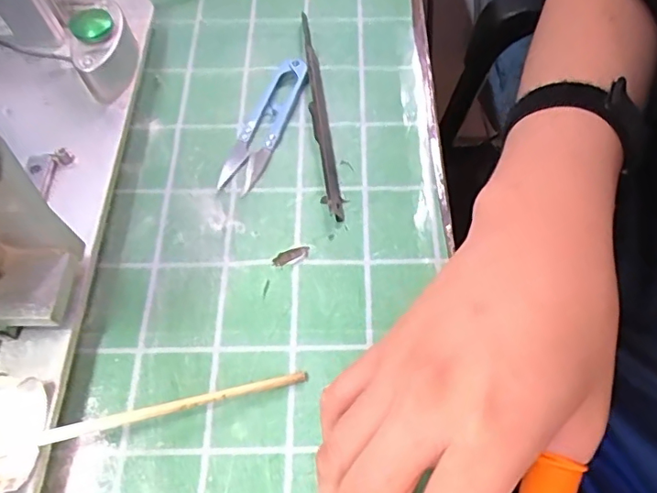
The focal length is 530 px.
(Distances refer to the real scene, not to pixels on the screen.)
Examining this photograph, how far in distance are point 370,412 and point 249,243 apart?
0.130 meters

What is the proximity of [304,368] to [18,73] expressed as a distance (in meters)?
0.272

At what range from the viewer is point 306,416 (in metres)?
0.253

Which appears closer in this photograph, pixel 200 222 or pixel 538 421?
pixel 538 421

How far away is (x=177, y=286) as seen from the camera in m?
0.291

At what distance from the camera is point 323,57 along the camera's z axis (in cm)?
35.5

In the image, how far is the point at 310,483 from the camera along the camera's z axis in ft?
0.785

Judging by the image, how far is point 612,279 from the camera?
198 mm

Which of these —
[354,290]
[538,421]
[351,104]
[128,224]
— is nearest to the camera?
[538,421]

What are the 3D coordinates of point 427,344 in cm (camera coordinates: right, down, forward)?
(3.8, 3.7, 20.1)

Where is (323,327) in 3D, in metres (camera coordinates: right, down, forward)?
(-0.002, 0.042, 0.273)

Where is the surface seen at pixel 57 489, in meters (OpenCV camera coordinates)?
(-0.122, 0.110, 0.247)

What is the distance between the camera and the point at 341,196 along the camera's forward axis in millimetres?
307

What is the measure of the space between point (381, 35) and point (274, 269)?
19.0 centimetres

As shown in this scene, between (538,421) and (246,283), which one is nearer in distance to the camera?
(538,421)

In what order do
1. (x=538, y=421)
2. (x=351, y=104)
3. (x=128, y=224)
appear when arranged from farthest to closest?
(x=351, y=104)
(x=128, y=224)
(x=538, y=421)

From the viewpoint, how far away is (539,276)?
0.196 meters

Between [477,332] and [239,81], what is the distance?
25.0 centimetres

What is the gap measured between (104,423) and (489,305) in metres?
0.172

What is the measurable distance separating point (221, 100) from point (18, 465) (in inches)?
9.16

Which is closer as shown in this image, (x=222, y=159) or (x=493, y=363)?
(x=493, y=363)

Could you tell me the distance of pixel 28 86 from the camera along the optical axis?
34.8 cm

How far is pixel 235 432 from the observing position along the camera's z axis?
0.253m
